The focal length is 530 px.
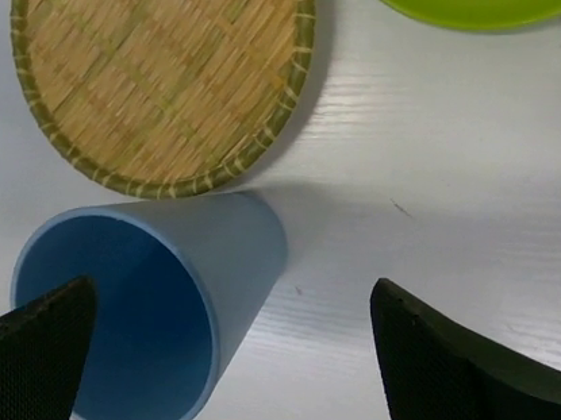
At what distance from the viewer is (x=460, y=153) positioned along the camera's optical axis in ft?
0.849

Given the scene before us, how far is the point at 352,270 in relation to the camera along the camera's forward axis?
285 millimetres

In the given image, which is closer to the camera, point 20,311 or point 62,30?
point 20,311

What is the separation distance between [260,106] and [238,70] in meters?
0.022

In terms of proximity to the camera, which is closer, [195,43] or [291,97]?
[291,97]

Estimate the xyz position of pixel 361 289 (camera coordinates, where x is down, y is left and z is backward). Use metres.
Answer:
(0.043, -0.043, -0.285)

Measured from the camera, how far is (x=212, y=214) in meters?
0.223

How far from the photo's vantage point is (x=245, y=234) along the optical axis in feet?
0.764

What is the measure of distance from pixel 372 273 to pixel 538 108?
0.111 metres

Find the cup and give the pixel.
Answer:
(153,307)

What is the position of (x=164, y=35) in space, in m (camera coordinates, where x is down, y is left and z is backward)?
(-0.094, 0.063, -0.285)

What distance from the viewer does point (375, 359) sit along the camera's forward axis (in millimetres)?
290

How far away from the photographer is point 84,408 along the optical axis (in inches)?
7.70

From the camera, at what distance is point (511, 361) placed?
89 millimetres

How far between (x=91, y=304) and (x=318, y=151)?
163 millimetres

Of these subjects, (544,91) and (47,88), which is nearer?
(544,91)

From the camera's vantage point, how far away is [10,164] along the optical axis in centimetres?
33.9

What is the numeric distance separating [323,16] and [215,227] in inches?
4.96
